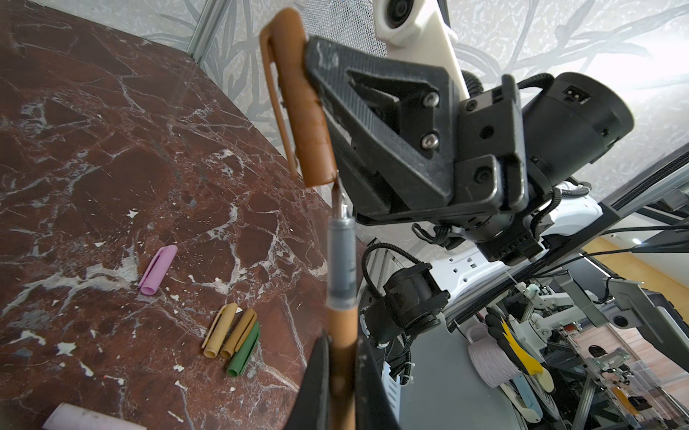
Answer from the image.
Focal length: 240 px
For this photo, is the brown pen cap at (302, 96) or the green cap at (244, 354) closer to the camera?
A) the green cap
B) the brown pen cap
B
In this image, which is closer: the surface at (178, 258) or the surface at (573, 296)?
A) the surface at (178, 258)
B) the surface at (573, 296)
A
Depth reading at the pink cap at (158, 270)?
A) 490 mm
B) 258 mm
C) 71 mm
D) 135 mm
B
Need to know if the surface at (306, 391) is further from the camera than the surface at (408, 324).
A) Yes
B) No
B
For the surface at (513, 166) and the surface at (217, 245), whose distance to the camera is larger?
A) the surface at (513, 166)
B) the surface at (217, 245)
B
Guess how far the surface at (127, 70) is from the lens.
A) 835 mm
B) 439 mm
B
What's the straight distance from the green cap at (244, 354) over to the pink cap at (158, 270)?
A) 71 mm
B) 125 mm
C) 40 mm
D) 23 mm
B
